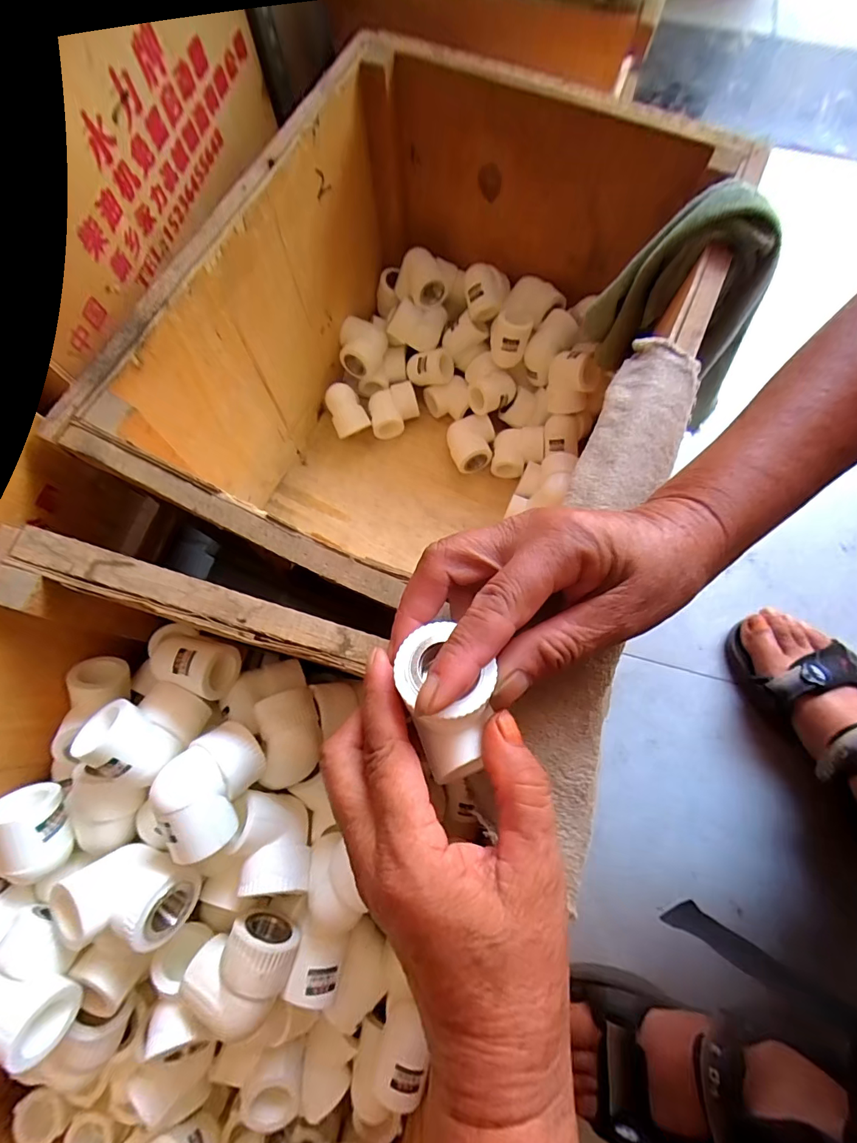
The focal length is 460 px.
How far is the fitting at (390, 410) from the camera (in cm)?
53.7
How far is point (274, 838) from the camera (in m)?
0.267
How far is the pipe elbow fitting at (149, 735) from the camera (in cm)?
27.9
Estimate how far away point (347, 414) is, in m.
0.509
